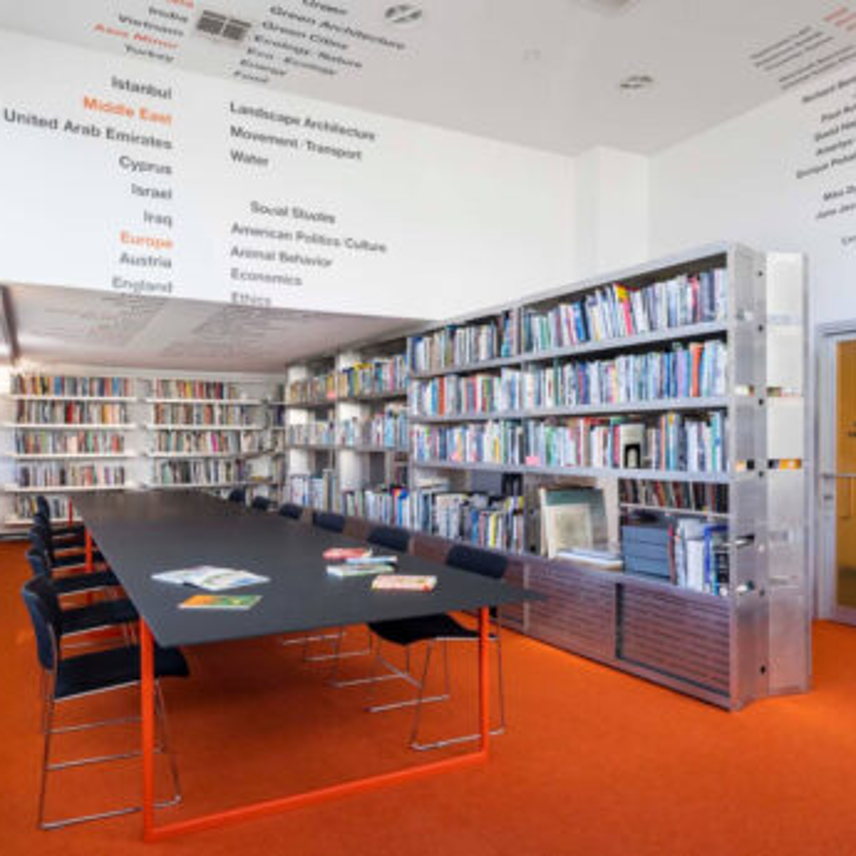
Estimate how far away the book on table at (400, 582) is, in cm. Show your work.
Edges: (371, 582), (436, 584)
True size ≈ 27.4 cm
Size in the image = sqrt((436 - 371)^2 + (584 - 582)^2) = 65 px
Focal length ≈ 760 px
Distance = focal length * true size / size in the image = 760 * 27.4 / 65 = 320.4 cm
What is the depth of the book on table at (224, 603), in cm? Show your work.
Edges: (179, 603), (258, 602)
True size ≈ 29.3 cm
Size in the image = sqrt((258 - 179)^2 + (603 - 602)^2) = 79 px
Distance = focal length * true size / size in the image = 760 * 29.3 / 79 = 281.9 cm
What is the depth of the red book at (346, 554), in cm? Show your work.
Edges: (322, 555), (371, 553)
True size ≈ 25.7 cm
Size in the image = sqrt((371 - 322)^2 + (555 - 553)^2) = 49 px
Distance = focal length * true size / size in the image = 760 * 25.7 / 49 = 398.6 cm
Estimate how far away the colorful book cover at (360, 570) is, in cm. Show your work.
Edges: (326, 570), (395, 567)
True size ≈ 31.8 cm
Size in the image = sqrt((395 - 326)^2 + (570 - 567)^2) = 69 px
Distance = focal length * true size / size in the image = 760 * 31.8 / 69 = 350.3 cm
